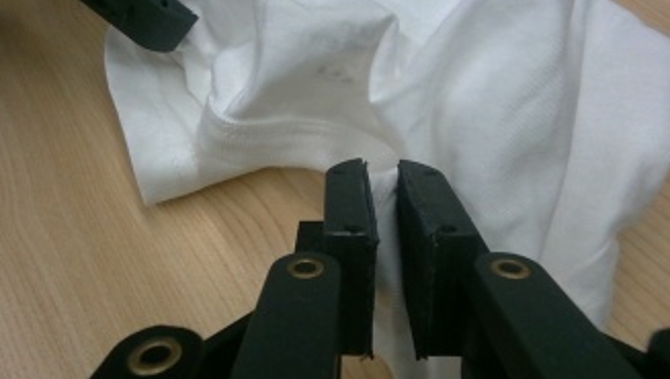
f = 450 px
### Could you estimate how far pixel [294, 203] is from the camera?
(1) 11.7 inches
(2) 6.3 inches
2

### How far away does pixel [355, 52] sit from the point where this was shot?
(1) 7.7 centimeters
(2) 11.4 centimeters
2

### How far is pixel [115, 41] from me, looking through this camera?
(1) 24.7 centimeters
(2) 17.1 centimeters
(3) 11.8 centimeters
2

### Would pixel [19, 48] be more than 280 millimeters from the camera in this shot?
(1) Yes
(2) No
2

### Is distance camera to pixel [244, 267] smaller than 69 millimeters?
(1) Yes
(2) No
2

